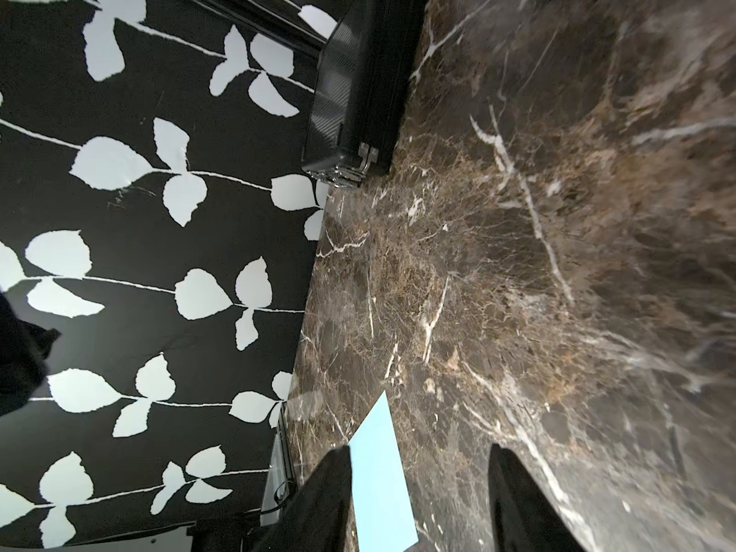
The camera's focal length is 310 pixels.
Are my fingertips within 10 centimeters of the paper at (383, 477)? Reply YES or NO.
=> NO
